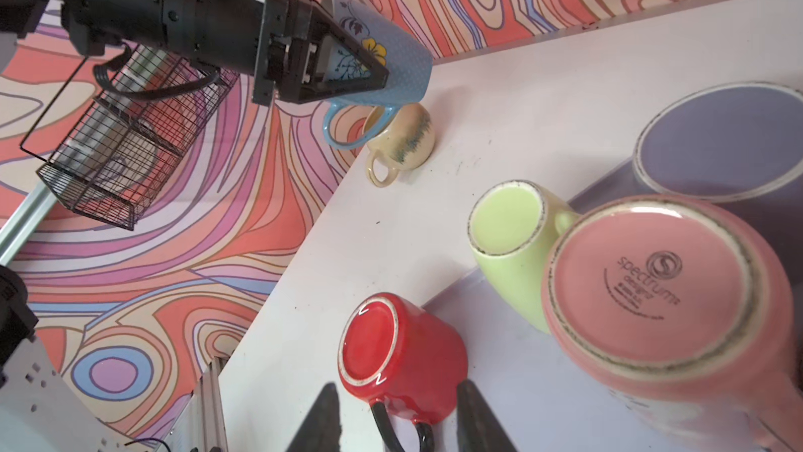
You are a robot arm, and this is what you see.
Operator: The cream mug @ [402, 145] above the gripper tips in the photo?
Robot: Yes.
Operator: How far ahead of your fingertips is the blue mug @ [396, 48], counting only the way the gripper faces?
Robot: It's 25.7 cm.
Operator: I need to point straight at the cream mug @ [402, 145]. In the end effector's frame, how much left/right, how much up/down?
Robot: It's 2.0 cm right and 5.5 cm down in the gripper's frame.
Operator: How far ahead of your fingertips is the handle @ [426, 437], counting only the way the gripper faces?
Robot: It's 10.9 cm.
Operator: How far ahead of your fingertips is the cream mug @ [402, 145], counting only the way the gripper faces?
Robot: It's 39.8 cm.
